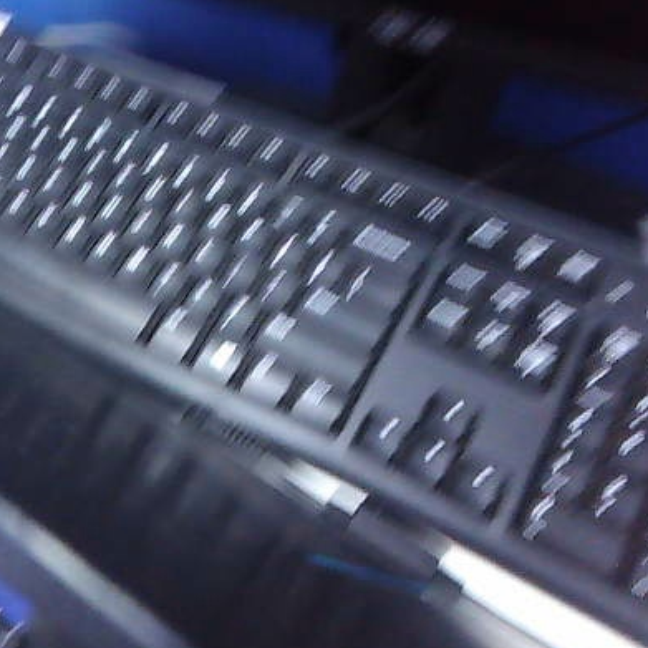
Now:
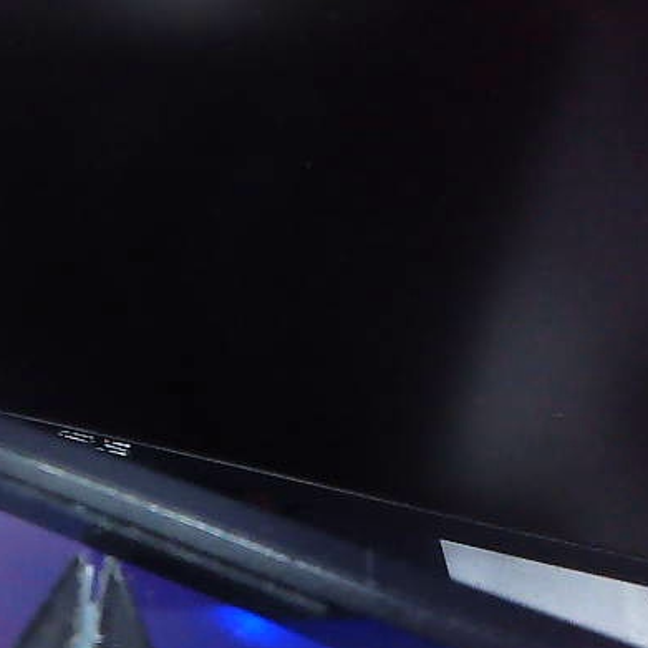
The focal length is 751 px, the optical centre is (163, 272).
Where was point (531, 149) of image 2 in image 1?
out of view
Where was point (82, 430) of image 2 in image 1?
[401, 20]
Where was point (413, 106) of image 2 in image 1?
out of view
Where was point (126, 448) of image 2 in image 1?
[441, 41]
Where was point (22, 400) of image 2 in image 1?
out of view
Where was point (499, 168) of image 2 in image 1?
out of view
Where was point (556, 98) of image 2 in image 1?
out of view
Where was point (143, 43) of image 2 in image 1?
out of view
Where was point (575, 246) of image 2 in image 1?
out of view
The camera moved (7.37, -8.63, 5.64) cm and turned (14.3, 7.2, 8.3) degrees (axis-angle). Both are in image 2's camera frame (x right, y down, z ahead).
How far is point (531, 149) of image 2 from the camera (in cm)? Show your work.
Same point in image 1: out of view, so can't triangulate
Estimated depth ~ 16.1 cm
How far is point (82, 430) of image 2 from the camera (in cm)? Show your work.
Same point in image 1: (401, 20)
Lens distortion: small
Corrected for the turn = (401, 20) rotated by (-14.3, -7.2, -8.3) degrees = (268, 198)
Disparity in y = 198 - 430 = -232 px
Pixels from centre = 198 - 272 = -74 px
Depth = (focal length * move down - pixels from centre * move ahead) / disparity = (751 * (-8.63) - (-74) * 5.64) / (-232) = (-6481.13 - (-417.36)) / (-232) = -6063.77 / (-232) = 26.1 cm
